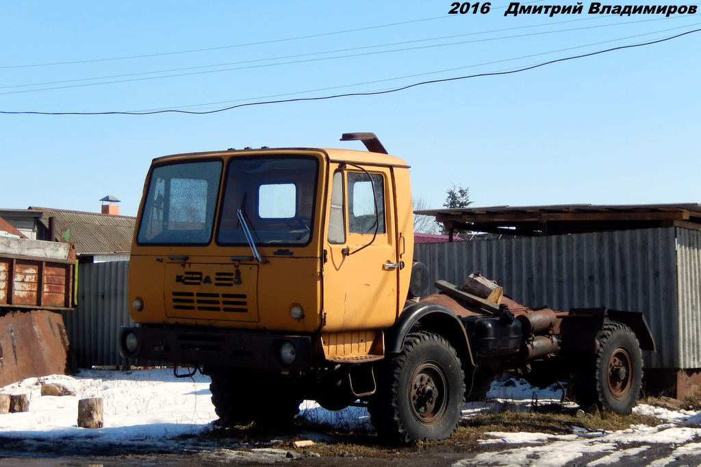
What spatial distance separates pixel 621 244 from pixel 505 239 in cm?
188

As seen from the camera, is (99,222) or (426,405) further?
(99,222)

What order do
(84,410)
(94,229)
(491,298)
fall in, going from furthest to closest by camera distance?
(94,229)
(491,298)
(84,410)

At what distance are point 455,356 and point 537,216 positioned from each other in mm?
5370

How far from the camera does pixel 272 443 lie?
259 inches

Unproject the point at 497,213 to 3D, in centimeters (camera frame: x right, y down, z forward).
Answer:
(248, -34, 1215)

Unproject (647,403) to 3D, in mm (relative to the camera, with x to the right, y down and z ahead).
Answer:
(4022, 2306, 9734)

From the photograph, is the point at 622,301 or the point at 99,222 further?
the point at 99,222

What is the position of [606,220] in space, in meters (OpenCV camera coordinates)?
(4.22, -0.21, 11.82)

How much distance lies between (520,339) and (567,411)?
1.51m

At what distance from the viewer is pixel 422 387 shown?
6621 millimetres

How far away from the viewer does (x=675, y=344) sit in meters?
10.2

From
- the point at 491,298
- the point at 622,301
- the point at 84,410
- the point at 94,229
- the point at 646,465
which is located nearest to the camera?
the point at 646,465

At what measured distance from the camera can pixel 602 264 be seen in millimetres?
10922

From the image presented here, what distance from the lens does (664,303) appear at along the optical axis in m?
10.3

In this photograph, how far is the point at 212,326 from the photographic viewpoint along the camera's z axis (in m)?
6.17

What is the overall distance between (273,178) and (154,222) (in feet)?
4.09

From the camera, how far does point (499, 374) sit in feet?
30.1

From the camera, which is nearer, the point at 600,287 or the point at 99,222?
the point at 600,287

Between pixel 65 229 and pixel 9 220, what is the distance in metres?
3.44

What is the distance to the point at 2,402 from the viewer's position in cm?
827

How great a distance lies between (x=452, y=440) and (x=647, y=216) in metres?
5.53

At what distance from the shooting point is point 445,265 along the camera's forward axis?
12.5 meters
